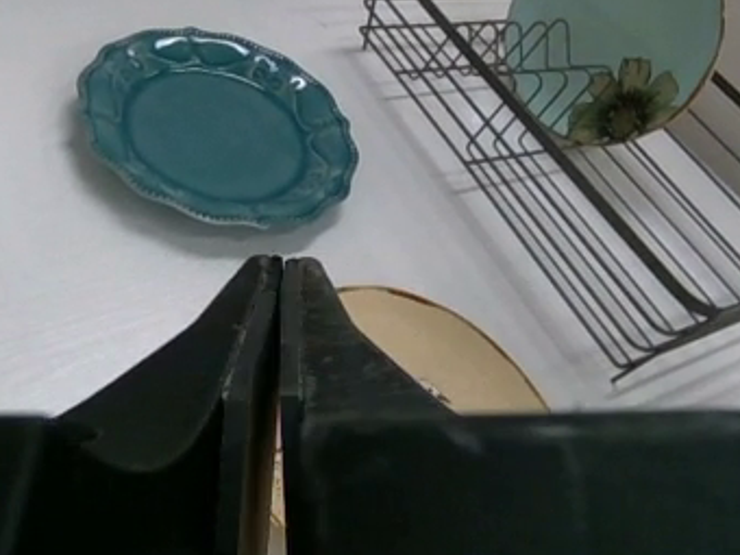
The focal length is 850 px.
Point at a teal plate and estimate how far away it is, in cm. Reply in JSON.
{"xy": [207, 120], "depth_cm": 62.4}
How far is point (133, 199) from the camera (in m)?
0.555
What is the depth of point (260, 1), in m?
0.767
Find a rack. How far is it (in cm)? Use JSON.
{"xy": [671, 236], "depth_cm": 73.1}
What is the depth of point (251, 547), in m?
0.103
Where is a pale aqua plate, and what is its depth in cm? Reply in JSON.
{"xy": [614, 33], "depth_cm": 71.5}
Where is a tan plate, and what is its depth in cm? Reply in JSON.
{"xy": [429, 340], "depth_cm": 53.2}
